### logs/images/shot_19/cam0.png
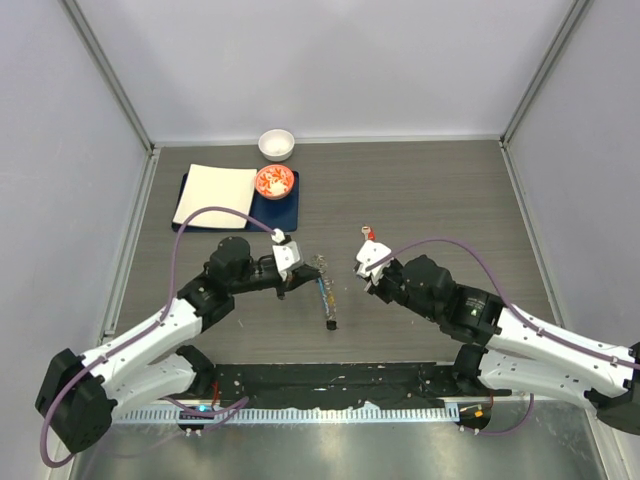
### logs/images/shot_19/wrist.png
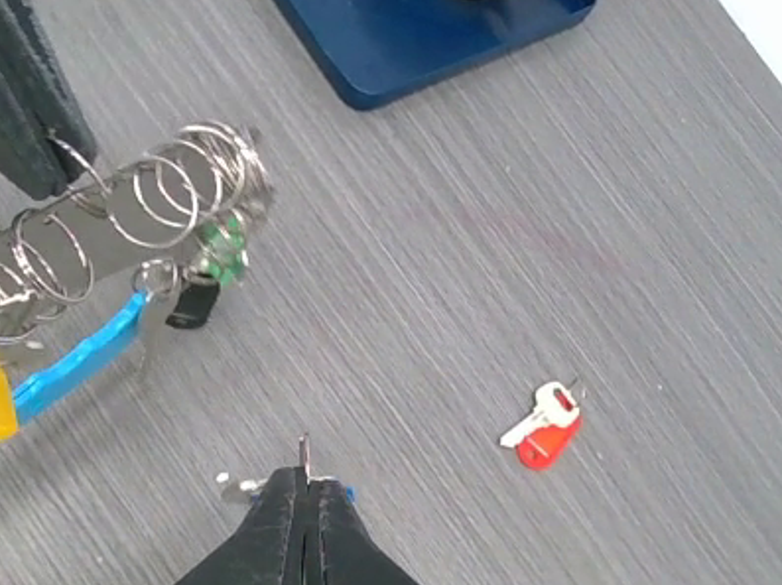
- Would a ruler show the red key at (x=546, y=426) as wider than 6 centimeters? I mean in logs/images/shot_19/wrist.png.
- No
